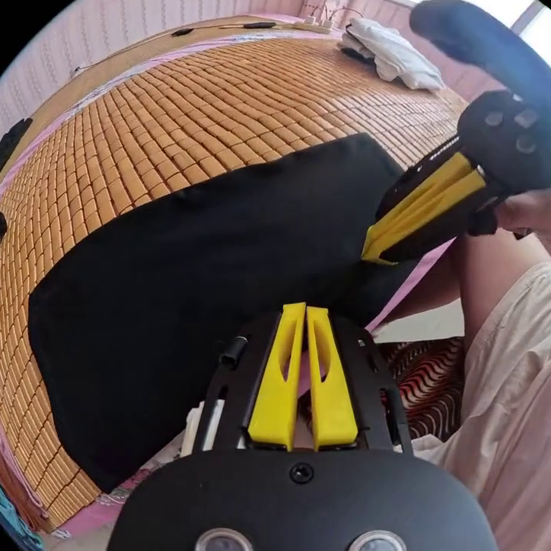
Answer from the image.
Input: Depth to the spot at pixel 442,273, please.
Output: 43.2 centimetres
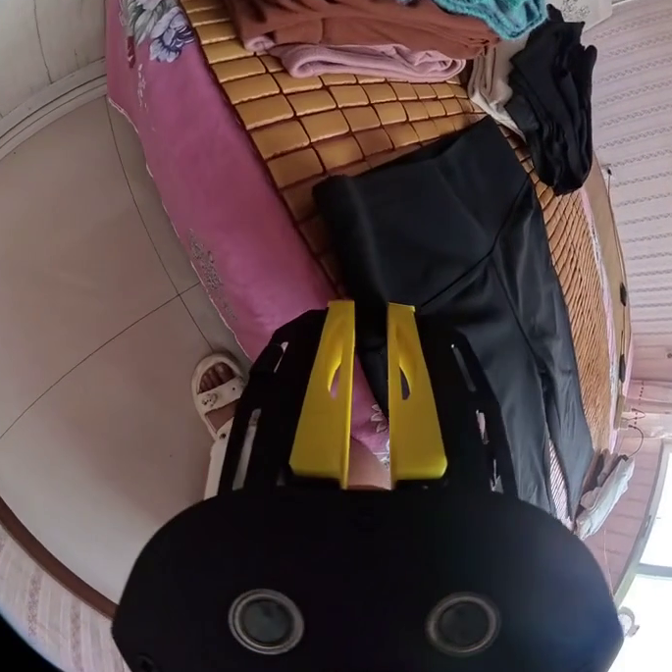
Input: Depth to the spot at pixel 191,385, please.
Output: 65.3 centimetres
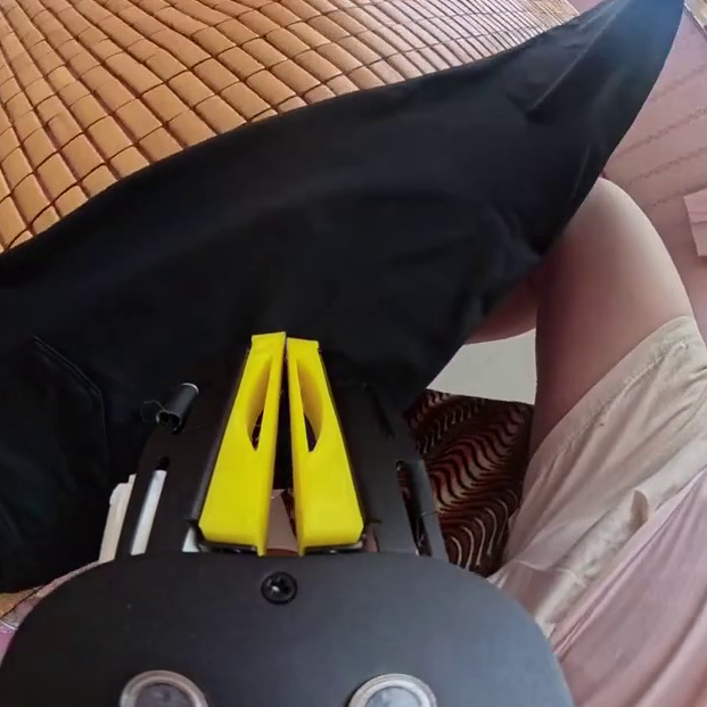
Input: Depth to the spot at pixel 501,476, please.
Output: 33.2 centimetres
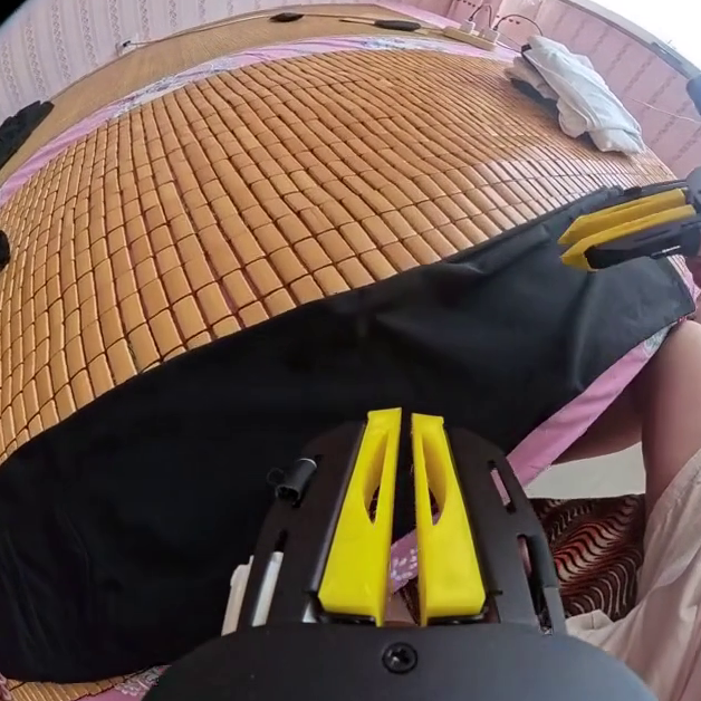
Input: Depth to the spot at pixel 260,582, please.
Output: 5.9 centimetres
